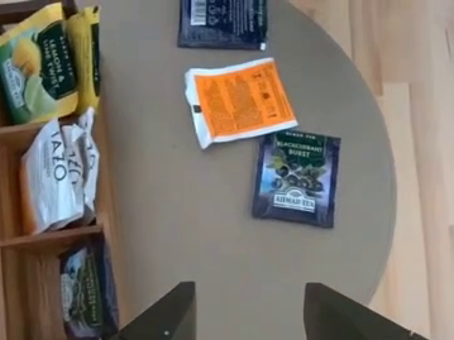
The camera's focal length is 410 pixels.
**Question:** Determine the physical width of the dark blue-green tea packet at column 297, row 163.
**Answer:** Approx. 0.062 m

